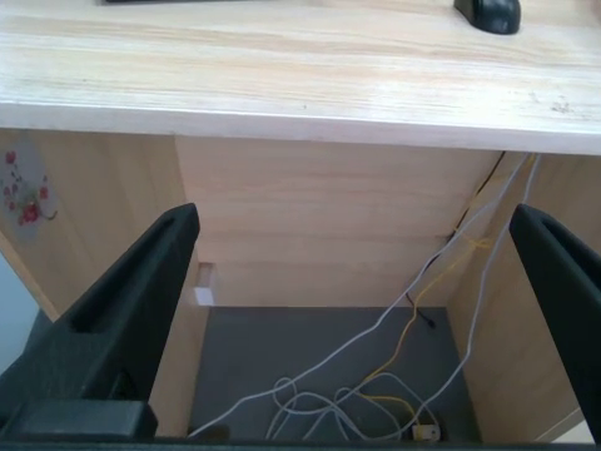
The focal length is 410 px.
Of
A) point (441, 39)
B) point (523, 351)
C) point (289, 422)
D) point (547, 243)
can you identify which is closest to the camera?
point (547, 243)

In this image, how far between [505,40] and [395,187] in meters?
0.573

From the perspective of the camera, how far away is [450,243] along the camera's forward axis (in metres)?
1.064

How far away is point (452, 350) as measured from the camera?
46.62 inches

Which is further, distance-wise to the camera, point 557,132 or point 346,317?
point 346,317

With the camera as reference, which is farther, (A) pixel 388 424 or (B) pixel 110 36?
(A) pixel 388 424

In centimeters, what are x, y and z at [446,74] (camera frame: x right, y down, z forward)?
(10.8, -11.1, 30.4)

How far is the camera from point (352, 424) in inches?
41.33

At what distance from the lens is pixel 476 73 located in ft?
1.022

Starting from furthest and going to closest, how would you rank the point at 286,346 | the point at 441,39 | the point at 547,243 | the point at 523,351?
the point at 286,346
the point at 523,351
the point at 441,39
the point at 547,243

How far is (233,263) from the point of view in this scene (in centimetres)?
112.2

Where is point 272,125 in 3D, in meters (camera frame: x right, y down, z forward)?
(-0.015, -0.057, 0.242)

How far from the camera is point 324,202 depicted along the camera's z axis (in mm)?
973

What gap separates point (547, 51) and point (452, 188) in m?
0.604

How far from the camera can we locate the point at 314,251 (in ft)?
3.585

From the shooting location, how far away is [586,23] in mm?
439

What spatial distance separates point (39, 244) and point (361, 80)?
32.4cm

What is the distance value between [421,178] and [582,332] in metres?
0.864

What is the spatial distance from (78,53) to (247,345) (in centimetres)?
99.4

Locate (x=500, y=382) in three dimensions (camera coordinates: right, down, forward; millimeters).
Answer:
(476, 374, 967)

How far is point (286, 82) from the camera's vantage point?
275 mm

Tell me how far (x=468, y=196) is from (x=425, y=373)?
1.681 ft

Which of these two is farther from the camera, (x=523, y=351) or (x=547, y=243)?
(x=523, y=351)
